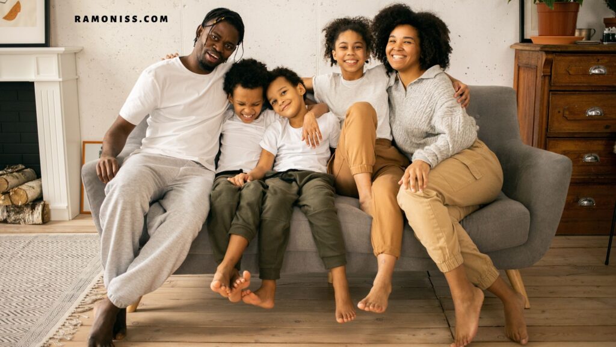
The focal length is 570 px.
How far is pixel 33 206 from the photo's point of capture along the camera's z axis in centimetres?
330

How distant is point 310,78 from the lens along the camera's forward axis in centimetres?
256

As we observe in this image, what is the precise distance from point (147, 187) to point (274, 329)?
0.68 metres

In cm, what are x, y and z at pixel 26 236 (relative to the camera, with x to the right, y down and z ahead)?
(-152, 34, 308)

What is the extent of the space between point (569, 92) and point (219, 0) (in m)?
2.01

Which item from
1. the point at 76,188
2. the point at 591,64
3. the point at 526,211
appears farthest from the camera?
the point at 76,188

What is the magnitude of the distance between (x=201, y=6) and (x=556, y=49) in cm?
198

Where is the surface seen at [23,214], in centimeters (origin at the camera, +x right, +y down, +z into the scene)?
(-164, 23, 329)

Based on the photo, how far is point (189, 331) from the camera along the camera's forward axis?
80.0 inches

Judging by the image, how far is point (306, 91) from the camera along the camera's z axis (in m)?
2.55

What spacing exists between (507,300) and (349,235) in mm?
584

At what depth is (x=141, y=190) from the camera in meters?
1.98

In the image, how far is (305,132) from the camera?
7.47 ft

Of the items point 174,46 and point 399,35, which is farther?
point 174,46

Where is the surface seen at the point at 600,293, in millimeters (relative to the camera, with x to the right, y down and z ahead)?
(1203, 491, 2344)

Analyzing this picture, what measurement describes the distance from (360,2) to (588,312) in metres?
2.06

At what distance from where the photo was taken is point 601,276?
8.29ft

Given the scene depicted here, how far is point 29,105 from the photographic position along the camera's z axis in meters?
3.55

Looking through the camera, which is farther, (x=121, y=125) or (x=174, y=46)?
(x=174, y=46)

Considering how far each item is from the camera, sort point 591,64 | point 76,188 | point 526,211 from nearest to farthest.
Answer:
point 526,211, point 591,64, point 76,188

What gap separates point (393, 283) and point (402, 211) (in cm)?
55

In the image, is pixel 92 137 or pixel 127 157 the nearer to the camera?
pixel 127 157

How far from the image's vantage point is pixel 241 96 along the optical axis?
2.35 meters
